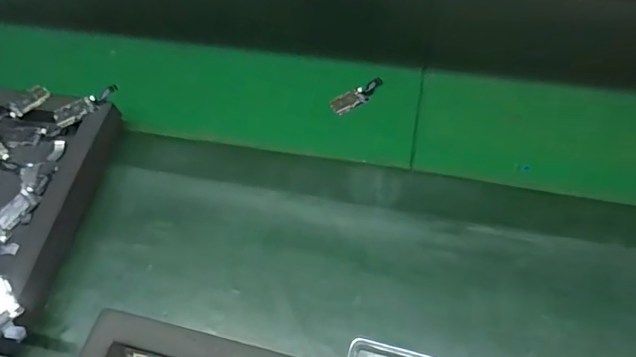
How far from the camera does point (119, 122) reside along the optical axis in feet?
1.40

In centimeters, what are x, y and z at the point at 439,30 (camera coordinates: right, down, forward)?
(21.5, -26.2, 79.3)

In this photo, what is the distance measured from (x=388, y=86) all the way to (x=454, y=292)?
219mm

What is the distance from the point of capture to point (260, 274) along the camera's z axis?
0.35 metres

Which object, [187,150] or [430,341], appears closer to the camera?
[430,341]

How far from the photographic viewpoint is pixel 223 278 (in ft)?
1.16

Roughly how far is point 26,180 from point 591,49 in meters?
0.81

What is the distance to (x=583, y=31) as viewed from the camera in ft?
2.37

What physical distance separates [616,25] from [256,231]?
2.180ft

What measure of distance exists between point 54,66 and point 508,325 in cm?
52.8

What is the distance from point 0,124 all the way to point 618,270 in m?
0.55

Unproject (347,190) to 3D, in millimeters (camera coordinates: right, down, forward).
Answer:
(25, 10, 379)

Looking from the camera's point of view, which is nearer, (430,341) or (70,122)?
(430,341)

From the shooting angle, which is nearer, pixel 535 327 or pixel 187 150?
pixel 535 327

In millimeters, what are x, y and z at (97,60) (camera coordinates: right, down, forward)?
(-252, -135, 511)

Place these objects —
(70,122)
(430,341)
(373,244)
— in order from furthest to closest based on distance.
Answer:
(70,122) → (373,244) → (430,341)

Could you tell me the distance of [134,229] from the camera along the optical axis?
38.1 centimetres

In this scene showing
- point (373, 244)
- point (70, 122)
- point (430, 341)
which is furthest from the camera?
point (70, 122)

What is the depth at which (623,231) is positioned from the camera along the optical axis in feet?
1.17

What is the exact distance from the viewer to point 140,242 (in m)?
0.37

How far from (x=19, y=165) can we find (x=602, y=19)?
80.6cm

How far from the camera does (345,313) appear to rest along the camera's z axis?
33.1 cm

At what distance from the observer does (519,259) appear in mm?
345
